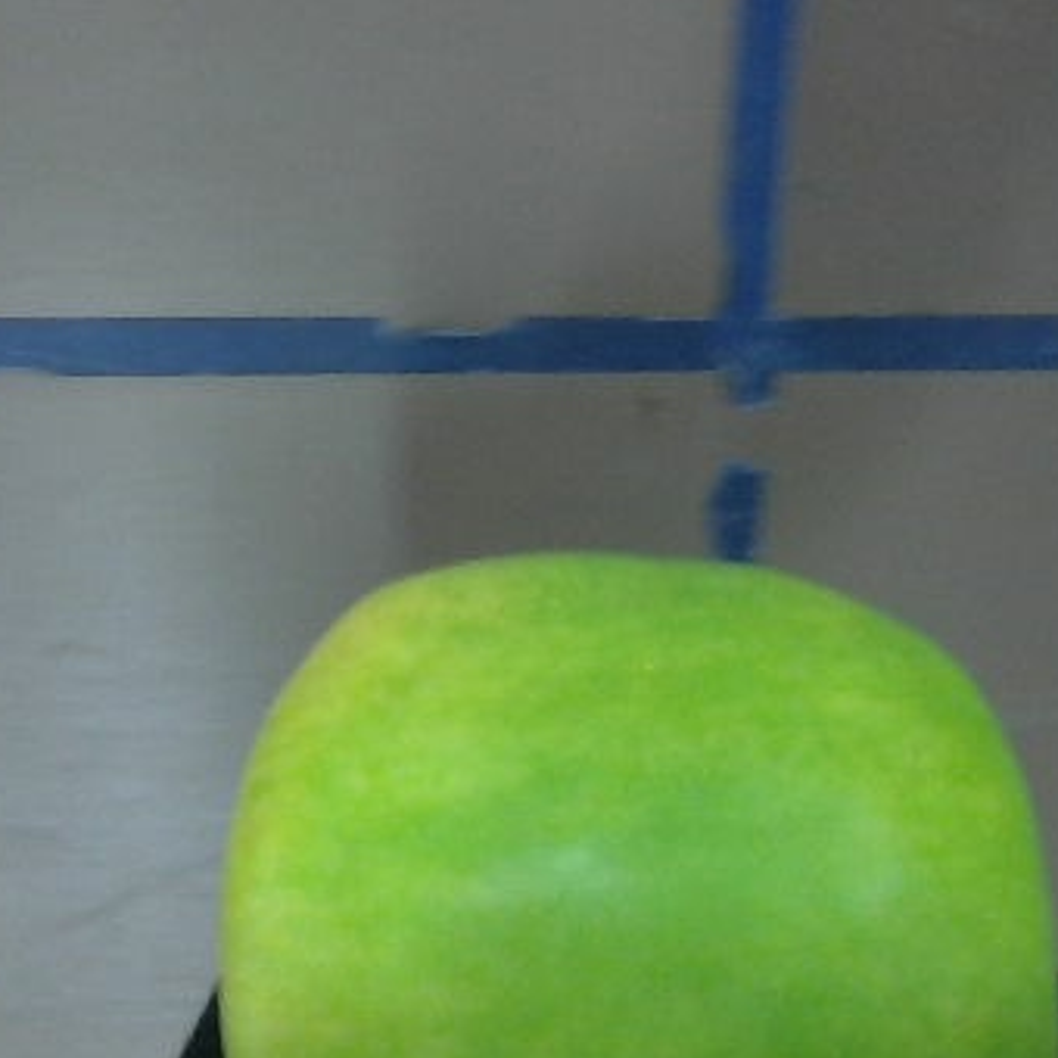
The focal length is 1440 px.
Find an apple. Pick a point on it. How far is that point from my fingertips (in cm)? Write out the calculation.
Where the fingertips would meet: pixel (624, 993), depth ≈ 16.0 cm
Apple: pixel (639, 903), depth ≈ 12.0 cm
Forward = object depth - fingertip depth = 12.0 - 16.0 = -4.0 cm
Right of the fingertips ≈ -0.2 cm
Down from the fingertips ≈ -2.2 cm
Straight-line distance = √(forward² + right² + down²) = √((-4.0)² + (-0.2)² + (-2.2)²) = 4.6 cm
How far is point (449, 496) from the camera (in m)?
0.260
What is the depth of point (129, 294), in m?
0.248
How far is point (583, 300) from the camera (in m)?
0.252
